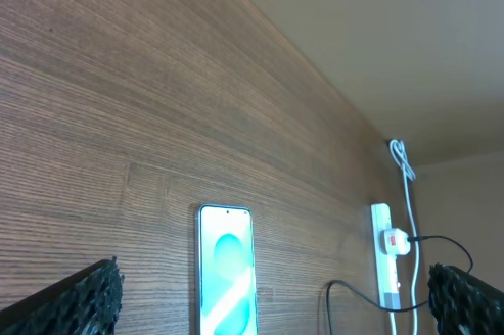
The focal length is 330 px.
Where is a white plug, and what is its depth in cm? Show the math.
Pixel: (396, 237)
Edges: (394, 227), (398, 255)
Span in pixels = √((398 - 394)² + (255 - 227)²) = 28 px
Real span ≈ 5.1 cm
Depth = focal length × real span / span in pixels = 330 × 5.1 / 28 = 60.1 cm
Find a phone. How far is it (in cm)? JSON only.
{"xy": [225, 278], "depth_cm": 29.9}
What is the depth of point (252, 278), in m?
0.326
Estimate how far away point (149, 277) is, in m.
0.246
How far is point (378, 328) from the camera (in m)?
0.580
